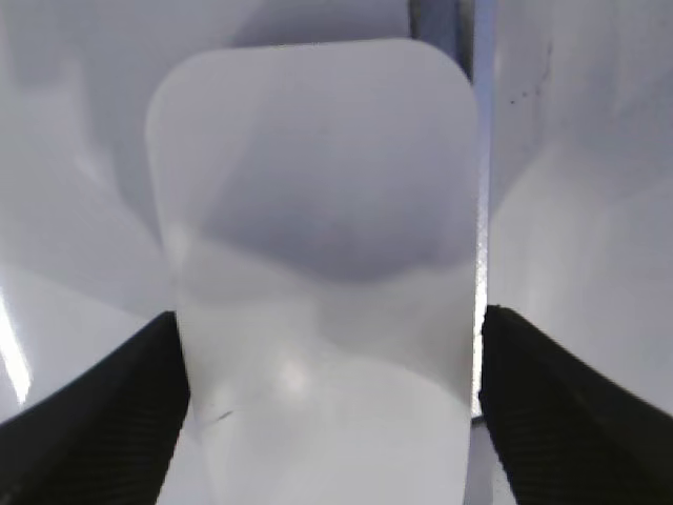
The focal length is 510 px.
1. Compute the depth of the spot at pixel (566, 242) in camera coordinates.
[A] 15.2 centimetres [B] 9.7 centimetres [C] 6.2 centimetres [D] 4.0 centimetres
A
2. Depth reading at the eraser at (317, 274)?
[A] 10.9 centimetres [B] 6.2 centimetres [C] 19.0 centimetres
A
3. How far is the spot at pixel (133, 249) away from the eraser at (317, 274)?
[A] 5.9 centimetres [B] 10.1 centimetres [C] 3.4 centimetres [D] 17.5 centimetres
A
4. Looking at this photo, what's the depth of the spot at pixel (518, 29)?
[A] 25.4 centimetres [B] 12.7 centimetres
B
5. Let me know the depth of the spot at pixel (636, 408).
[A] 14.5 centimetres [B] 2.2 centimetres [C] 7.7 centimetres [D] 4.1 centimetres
C
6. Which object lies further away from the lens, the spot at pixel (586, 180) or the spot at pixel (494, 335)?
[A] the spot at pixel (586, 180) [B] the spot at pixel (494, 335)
A
